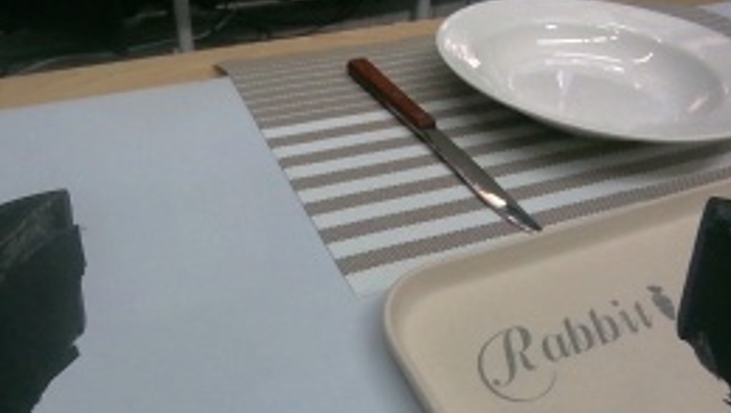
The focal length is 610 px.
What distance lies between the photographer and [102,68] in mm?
474

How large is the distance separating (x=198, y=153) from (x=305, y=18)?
1.932 m

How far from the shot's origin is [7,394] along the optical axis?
69 mm

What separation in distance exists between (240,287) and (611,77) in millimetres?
316

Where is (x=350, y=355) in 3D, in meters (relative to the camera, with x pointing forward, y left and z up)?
(0.244, 0.007, -0.059)

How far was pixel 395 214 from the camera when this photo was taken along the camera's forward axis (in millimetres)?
315

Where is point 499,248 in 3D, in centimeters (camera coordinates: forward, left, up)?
(28.1, -6.0, -1.9)

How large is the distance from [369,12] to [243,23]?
474 mm

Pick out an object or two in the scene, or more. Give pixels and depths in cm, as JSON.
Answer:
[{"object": "knife", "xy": [442, 144], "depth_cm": 36.6}]

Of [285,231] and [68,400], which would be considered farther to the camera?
[285,231]

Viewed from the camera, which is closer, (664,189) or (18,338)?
(18,338)

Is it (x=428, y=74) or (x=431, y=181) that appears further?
(x=428, y=74)

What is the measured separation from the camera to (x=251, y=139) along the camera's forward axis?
1.206 ft

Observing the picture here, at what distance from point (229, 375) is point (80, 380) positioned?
56 millimetres

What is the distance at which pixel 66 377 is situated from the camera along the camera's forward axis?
0.227 m

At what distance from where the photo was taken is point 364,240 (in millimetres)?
299

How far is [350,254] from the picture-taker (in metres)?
0.291

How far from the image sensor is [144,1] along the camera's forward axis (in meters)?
1.981
